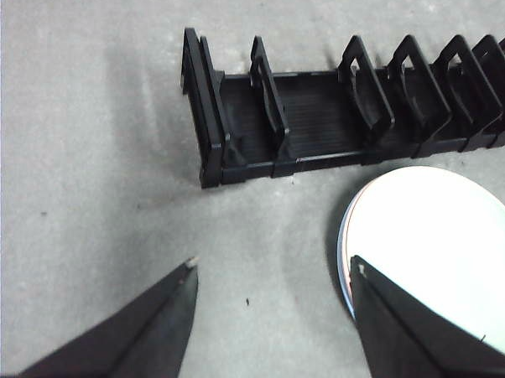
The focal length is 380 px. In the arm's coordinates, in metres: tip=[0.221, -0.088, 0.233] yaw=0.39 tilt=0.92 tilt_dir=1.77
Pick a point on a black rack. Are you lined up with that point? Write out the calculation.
Black rack: at (265, 124)
Spot straight below the gripper: (213, 349)
Gap right in the picture ≈ 0.034 m
Gap up in the picture ≈ 0.210 m
Picture right, in the arm's axes = (cos(yaw), sin(yaw)) = (cos(0.39), sin(0.39)) = (0.925, 0.380)
Picture up, in the arm's axes = (-sin(yaw), cos(yaw)) = (-0.380, 0.925)
Move = gap right × picture right + gap up × picture up = 0.034 × (0.925, 0.380) + 0.210 × (-0.380, 0.925) = (-0.048, 0.207) m
New position = tip + move = (0.221, -0.088) + (-0.048, 0.207) = (0.173, 0.119) m
Distance to move = √((-0.048)² + 0.207²) = 0.212 m
Lined up (within 0.02 m)? 0.212 ≥ 0.02, so no
